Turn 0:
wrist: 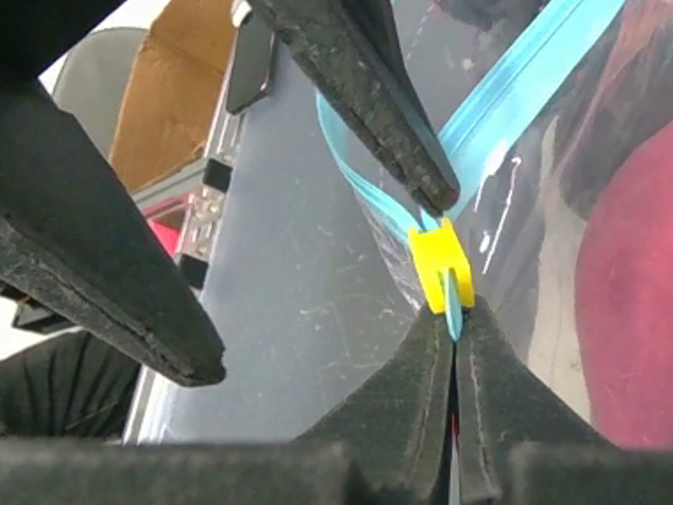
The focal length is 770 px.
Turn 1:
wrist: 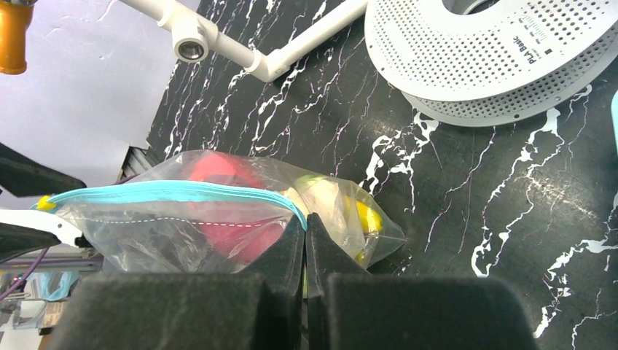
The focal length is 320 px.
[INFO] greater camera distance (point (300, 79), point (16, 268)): Point (16, 268).
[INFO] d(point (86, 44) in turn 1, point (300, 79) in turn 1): 481 mm.
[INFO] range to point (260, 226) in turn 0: 743 mm.
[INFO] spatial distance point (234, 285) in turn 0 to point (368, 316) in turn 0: 214 mm.
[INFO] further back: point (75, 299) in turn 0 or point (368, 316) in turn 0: Point (368, 316) in turn 0.
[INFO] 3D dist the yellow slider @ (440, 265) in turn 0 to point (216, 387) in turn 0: 594 mm.
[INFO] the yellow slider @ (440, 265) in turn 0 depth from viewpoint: 131 mm.
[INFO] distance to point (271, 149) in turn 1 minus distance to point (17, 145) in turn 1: -159 mm.
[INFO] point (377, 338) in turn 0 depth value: 546 mm.
